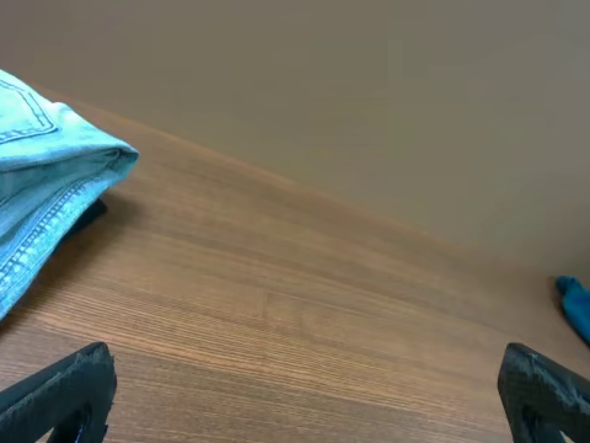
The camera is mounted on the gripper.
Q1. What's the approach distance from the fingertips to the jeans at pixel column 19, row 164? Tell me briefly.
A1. Approximately 183 mm.

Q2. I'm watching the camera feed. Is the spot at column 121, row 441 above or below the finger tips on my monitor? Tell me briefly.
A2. The spot at column 121, row 441 appears below the finger tips in the frame.

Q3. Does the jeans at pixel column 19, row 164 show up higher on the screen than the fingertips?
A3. Yes.

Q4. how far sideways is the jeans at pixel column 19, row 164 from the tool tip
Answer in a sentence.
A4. I'd say 195 mm left.

